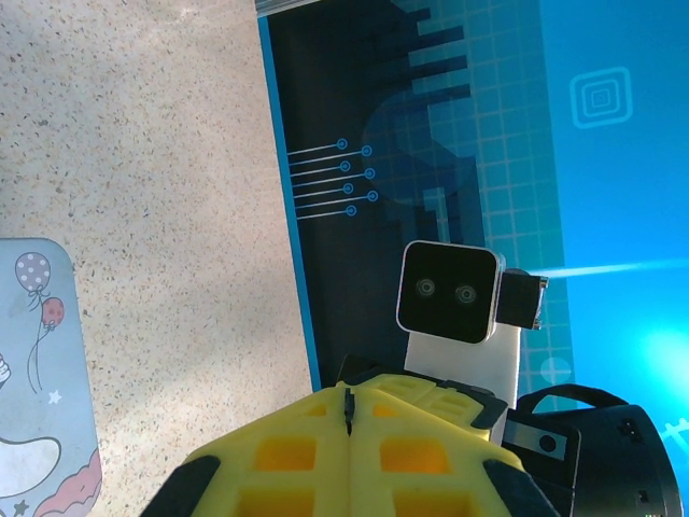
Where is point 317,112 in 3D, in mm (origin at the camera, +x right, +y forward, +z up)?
(-46, 703, 244)

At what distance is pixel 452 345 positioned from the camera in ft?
0.609

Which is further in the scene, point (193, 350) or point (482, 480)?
point (193, 350)

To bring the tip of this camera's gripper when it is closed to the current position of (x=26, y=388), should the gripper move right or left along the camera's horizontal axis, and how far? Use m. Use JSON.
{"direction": "left", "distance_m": 0.132}

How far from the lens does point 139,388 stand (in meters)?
0.326

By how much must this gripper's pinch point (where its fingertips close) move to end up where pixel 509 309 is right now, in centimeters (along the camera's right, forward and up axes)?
(6.8, 8.3, 1.2)

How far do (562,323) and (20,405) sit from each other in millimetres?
669

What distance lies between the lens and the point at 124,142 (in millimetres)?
341

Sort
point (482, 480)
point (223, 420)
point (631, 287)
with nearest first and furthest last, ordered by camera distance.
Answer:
1. point (482, 480)
2. point (223, 420)
3. point (631, 287)

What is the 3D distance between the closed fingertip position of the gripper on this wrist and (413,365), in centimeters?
10.5

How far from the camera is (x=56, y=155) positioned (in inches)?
11.00

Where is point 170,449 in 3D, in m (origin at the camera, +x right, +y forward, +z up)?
(-0.147, 0.351, -0.162)

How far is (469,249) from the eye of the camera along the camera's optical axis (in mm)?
181

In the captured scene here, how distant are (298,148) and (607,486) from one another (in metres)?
0.633

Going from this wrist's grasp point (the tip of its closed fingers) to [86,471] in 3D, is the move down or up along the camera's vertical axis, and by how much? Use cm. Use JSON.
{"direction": "down", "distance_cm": 6.5}

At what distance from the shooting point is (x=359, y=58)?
0.676m

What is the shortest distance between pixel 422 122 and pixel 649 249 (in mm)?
382

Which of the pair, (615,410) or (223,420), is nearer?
(615,410)

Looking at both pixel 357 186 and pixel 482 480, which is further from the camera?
pixel 357 186

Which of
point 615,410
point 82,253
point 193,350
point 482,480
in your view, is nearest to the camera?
point 482,480

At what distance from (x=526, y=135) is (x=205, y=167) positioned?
46.7 centimetres

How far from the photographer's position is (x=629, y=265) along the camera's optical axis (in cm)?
60.9

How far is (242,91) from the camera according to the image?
561mm

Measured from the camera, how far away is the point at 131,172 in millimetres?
345

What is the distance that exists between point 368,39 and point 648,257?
0.537 m

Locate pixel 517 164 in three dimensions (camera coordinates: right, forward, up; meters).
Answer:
(0.263, 0.634, 0.142)

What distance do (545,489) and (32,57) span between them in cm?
37.2
